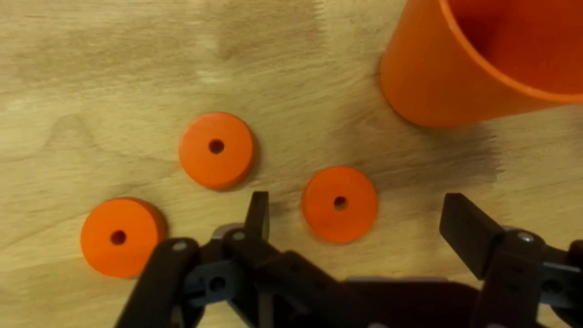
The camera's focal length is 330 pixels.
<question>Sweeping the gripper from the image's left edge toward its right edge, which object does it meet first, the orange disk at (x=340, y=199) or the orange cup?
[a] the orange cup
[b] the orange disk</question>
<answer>b</answer>
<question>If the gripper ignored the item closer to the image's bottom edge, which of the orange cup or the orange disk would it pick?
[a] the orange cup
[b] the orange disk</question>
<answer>a</answer>
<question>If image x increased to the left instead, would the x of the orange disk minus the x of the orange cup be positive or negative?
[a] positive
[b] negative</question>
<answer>a</answer>
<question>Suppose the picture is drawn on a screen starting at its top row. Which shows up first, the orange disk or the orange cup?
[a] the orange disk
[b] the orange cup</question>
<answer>b</answer>
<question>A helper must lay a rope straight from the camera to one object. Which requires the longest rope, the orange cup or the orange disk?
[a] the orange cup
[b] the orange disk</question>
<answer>b</answer>
